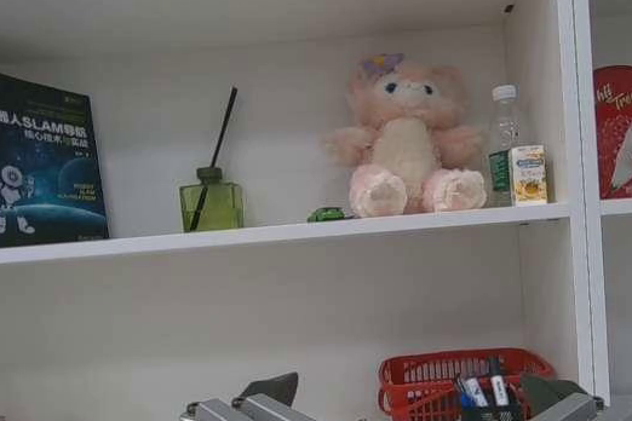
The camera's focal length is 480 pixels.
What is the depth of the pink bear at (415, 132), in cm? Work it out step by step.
True span ≈ 21.9 cm
Edge pixels: (327, 140), (473, 128)
Apparent span = √((473 − 327)² + (140 − 128)²) = 146 px
Distance = focal length × true span ÷ apparent span = 480 × 21.9 ÷ 146 = 72.0 cm
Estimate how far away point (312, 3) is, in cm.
68.3
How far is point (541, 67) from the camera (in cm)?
64.2
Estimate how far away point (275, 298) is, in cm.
82.4
